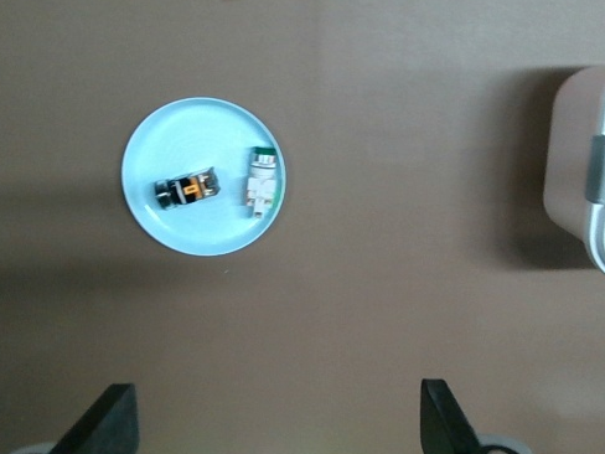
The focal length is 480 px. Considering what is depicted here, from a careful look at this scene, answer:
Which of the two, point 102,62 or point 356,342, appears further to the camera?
point 356,342

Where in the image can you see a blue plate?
[179, 144]

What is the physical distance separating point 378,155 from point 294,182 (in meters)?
0.107

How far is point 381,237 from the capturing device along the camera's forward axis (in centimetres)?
60.3

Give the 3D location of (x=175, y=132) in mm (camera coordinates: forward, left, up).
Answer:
(552, 146, 109)

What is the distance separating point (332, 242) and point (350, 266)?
0.128 feet

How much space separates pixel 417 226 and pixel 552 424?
1.226 ft

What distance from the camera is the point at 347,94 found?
55.3 cm

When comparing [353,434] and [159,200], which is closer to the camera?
[159,200]

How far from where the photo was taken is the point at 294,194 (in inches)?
22.93

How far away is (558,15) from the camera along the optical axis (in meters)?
0.539

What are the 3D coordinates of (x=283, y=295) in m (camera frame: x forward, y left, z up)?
(0.618, 0.024, -0.087)

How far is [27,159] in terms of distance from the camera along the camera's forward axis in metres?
0.554

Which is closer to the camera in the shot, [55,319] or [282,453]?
[55,319]

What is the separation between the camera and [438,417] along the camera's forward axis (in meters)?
0.128

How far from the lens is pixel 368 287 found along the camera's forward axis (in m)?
0.621

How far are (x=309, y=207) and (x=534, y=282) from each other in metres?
0.318

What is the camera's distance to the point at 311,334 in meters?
0.635
